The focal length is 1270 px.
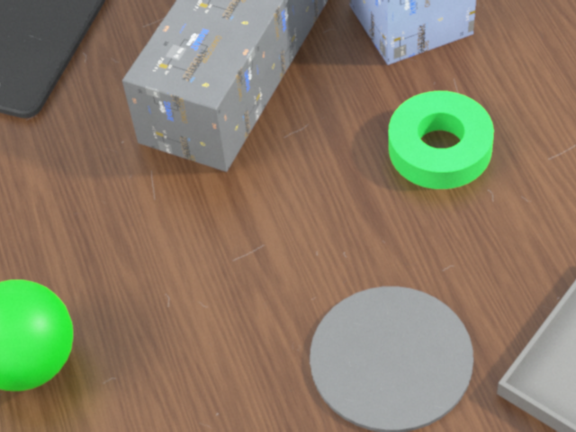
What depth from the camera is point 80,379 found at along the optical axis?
78.5 cm

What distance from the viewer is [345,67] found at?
3.020 feet

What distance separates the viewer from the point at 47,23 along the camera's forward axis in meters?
0.953

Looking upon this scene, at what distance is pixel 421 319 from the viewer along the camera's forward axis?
0.789 metres

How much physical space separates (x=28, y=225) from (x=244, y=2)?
211 millimetres

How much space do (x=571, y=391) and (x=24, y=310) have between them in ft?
1.073

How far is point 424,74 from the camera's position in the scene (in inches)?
35.90

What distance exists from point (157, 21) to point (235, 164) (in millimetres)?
153

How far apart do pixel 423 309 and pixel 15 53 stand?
0.366 metres

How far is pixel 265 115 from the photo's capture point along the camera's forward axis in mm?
898

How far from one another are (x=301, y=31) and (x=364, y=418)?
309 millimetres

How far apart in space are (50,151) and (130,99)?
0.081m

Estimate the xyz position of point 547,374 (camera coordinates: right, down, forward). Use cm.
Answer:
(15.7, 9.6, 76.2)

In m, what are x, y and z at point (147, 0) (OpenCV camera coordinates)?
(-0.108, -0.165, 0.972)

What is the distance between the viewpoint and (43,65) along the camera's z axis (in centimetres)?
92.9

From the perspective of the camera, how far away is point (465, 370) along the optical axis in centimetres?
76.7

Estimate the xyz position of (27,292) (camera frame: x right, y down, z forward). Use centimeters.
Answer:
(-15.3, 4.5, 74.9)

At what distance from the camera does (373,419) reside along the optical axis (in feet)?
2.466
